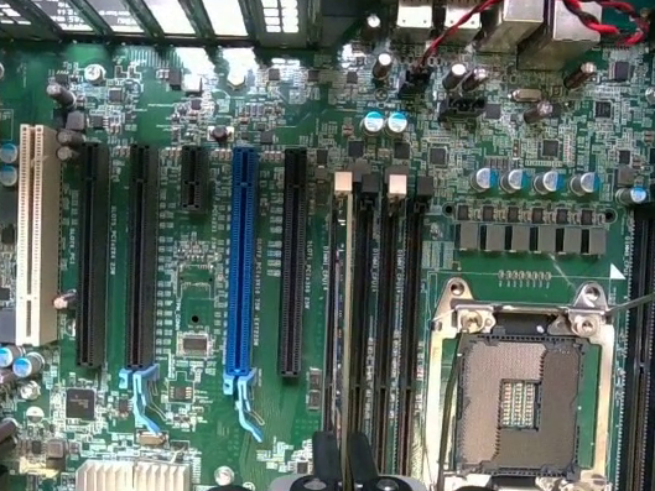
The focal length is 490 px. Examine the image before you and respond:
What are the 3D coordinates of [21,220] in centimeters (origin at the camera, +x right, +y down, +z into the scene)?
(-11.8, -1.0, 18.1)

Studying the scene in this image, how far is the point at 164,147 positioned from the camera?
19.9 centimetres

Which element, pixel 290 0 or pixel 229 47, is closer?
pixel 290 0

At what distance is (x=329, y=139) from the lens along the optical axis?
0.202m

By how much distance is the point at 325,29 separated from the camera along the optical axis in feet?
0.663

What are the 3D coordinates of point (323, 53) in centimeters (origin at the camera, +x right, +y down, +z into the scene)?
(-0.2, -7.9, 20.3)

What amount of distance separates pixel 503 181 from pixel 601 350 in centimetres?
8.2

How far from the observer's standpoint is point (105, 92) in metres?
0.198

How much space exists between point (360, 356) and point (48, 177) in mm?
143

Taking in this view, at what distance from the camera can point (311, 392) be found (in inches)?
7.88

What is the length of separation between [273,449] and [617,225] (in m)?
0.171

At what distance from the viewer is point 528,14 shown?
17.7cm

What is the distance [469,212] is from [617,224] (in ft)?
0.202

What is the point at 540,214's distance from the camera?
20.5 centimetres

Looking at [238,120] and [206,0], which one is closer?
[206,0]

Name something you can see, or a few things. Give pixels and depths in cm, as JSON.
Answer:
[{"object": "ram", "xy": [338, 322], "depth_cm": 20.1}, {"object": "white end clip", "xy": [343, 182], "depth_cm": 18.4}, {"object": "open CPU socket", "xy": [519, 403], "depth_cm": 20.3}]

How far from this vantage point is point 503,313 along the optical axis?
0.669 feet

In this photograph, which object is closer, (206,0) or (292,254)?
(206,0)
